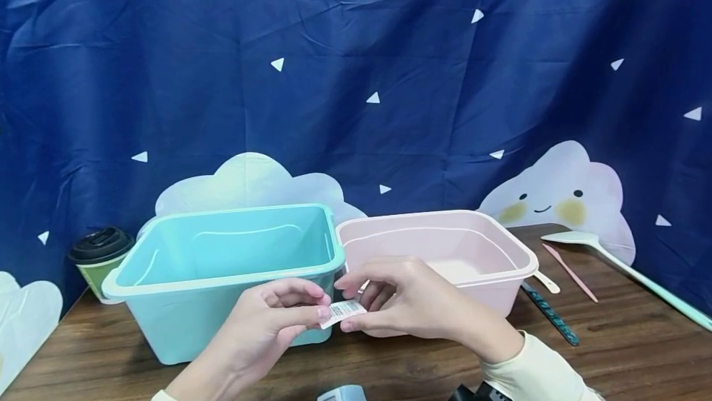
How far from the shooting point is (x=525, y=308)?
23.05 inches

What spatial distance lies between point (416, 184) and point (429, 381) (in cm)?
39.1

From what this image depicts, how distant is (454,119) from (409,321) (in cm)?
45.8

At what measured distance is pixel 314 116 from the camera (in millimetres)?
623

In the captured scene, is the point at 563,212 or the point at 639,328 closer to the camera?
the point at 639,328

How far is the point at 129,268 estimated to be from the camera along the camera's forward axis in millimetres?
476

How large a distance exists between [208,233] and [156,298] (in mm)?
192

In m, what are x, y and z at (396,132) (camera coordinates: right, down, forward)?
(0.076, -0.142, 0.660)

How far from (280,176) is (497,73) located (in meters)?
0.436

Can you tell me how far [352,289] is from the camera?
393mm

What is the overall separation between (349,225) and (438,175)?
225 mm

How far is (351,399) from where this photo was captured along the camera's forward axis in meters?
0.444

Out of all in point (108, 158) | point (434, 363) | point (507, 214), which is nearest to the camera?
point (434, 363)

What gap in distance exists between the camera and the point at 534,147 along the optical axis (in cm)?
67.8

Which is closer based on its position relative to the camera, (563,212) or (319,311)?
(319,311)

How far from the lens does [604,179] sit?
70.0 cm

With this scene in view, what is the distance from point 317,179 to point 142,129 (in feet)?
1.018

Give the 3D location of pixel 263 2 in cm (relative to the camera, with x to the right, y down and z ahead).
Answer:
(-13.6, -32.4, 51.0)

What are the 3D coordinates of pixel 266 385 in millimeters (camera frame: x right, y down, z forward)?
(-112, 258, 458)

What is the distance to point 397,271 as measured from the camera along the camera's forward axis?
1.111 ft

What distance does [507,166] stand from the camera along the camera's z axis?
68.6cm

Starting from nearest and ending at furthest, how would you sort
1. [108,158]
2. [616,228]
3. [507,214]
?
[108,158], [616,228], [507,214]
